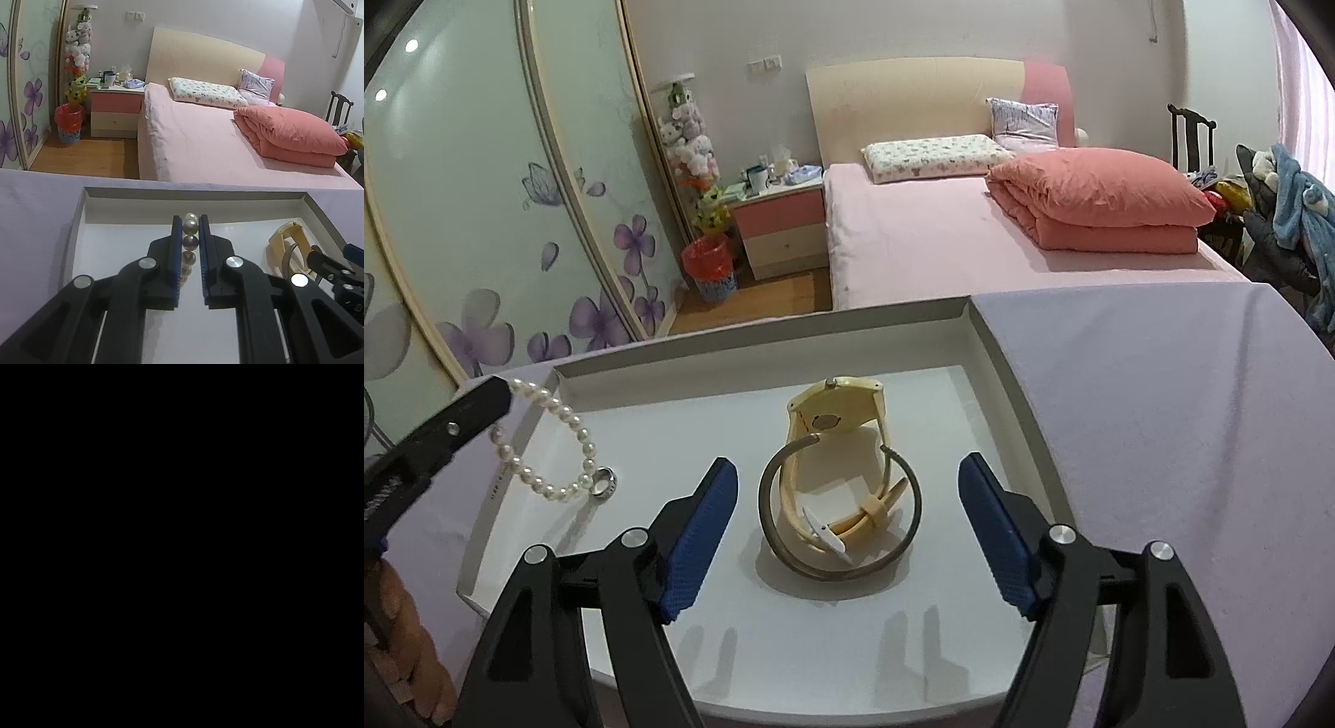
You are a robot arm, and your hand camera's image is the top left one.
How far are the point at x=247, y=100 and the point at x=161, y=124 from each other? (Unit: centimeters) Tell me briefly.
Going straight from the point at x=247, y=100 to the point at x=161, y=124 covers 102.2cm.
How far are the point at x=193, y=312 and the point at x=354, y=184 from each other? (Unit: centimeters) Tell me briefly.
Going straight from the point at x=193, y=312 to the point at x=354, y=184 covers 151.7cm.
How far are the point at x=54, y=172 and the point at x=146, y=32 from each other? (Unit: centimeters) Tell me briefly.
Going straight from the point at x=54, y=172 to the point at x=146, y=32 covers 141.5cm.
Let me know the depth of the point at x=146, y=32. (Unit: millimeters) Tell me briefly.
The z-distance from the camera to the point at x=146, y=32 is 1542mm.
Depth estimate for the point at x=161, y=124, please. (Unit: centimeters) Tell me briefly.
In camera coordinates, the point at x=161, y=124 has a depth of 117.8cm.
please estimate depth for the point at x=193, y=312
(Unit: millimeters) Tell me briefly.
The camera sees the point at x=193, y=312 at a depth of 163mm.
